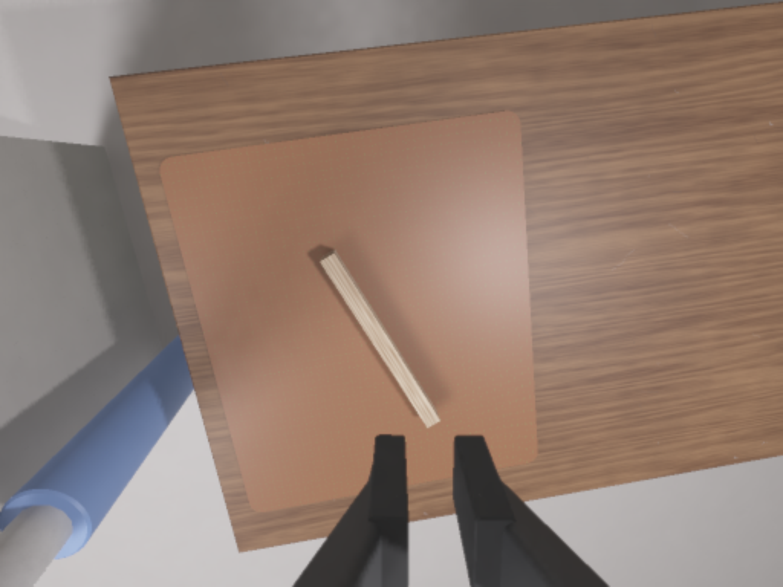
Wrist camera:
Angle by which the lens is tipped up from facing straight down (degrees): 16
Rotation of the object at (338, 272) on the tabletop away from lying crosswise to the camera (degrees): 60
